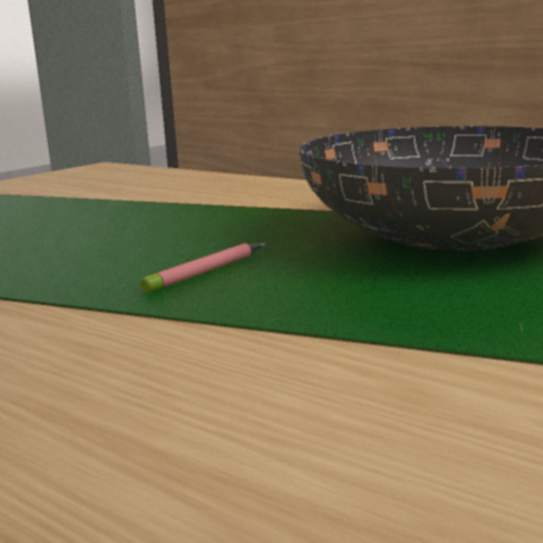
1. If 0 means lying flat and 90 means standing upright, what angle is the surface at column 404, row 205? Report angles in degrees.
64 deg
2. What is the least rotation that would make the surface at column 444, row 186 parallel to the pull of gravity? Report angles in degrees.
9 deg
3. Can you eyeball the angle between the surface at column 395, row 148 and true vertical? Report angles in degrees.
16 deg
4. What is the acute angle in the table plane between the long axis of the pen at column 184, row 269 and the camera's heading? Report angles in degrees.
41 deg
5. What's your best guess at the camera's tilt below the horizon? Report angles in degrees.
17 deg
